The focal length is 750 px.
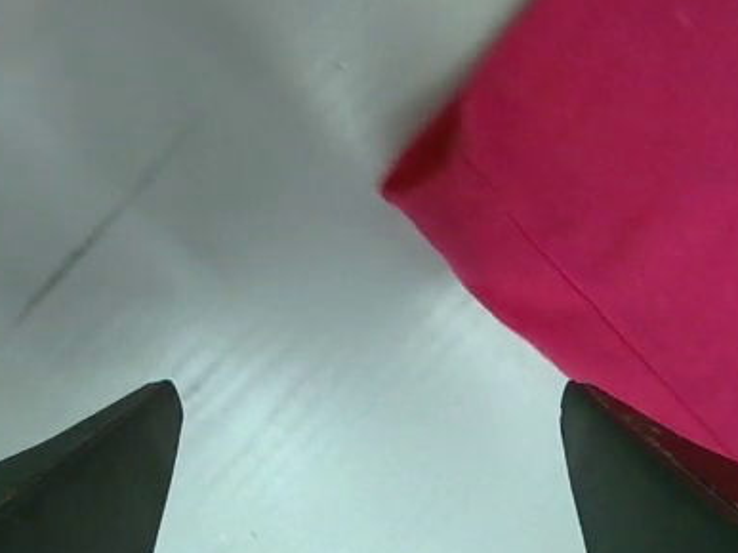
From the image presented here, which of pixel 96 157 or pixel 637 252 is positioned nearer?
pixel 96 157

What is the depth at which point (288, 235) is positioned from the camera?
0.560 feet

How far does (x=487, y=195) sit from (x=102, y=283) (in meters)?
0.09

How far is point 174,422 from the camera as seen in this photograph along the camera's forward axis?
146 millimetres

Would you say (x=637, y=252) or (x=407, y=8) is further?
(x=637, y=252)

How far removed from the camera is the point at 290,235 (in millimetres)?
171

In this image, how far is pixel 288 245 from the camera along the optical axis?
0.17 meters

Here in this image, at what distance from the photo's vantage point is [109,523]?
110mm

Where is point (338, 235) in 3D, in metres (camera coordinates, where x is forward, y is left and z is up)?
(0.173, 0.007, 0.009)

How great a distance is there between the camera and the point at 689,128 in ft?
0.59

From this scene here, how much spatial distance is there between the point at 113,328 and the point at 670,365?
0.468 feet

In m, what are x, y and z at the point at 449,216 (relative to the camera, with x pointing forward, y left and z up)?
(0.176, -0.018, 0.014)

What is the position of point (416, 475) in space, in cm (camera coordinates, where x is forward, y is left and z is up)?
(19.9, -1.2, -5.4)

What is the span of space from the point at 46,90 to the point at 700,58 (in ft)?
0.47

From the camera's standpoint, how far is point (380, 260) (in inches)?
6.97

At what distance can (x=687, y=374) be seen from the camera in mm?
202

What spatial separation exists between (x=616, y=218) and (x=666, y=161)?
0.02m

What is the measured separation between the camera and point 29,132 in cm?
15.3

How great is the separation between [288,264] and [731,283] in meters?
0.12

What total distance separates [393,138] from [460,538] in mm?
114
